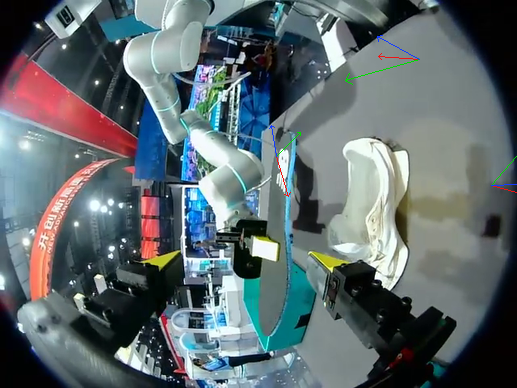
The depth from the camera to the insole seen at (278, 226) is 19.0 cm.
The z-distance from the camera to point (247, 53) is 290.4 cm.
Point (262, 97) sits 249.1 cm from the camera.
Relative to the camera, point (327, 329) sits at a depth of 33.7 cm.
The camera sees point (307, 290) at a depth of 42.0 cm.
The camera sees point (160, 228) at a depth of 524.5 cm.
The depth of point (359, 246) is 17.4 cm.
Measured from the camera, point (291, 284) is 42.7 cm away.
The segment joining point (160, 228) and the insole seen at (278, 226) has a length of 612.0 cm.
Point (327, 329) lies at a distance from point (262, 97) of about 292.4 cm.
